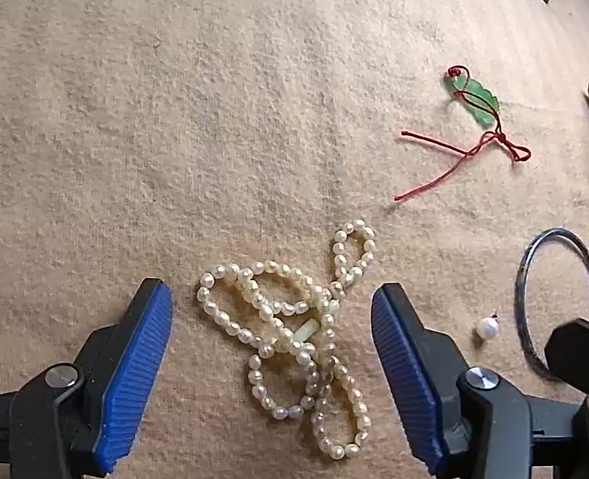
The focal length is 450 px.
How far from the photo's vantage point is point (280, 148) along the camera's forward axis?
0.478 ft

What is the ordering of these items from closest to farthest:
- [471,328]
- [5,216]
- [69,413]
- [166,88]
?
1. [69,413]
2. [5,216]
3. [166,88]
4. [471,328]

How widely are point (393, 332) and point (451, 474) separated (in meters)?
0.040

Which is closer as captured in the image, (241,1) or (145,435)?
(145,435)

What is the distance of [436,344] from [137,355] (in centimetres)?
6.5

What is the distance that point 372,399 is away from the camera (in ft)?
0.460

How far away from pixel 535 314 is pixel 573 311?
3.2 centimetres

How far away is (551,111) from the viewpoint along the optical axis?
0.213m

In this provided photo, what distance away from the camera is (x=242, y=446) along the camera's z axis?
12.3cm

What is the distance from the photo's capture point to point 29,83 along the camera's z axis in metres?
0.117

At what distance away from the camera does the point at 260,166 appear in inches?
5.60

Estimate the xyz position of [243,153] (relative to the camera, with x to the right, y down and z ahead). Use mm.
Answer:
(-16, -27, 141)

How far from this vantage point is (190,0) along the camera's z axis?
0.474 feet

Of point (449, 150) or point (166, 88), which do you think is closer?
point (166, 88)

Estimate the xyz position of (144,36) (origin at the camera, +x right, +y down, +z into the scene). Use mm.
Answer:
(-51, -69, 135)

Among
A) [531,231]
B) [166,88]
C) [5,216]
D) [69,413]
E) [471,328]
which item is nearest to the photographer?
[69,413]

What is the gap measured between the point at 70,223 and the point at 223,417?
7.1 cm

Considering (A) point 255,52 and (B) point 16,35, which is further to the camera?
(A) point 255,52

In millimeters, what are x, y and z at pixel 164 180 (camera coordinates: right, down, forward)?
(-39, -17, 129)

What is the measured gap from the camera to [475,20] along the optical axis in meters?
0.205

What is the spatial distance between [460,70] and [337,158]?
3.29 inches

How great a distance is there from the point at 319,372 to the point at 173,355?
0.045m

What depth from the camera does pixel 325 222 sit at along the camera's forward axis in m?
0.147
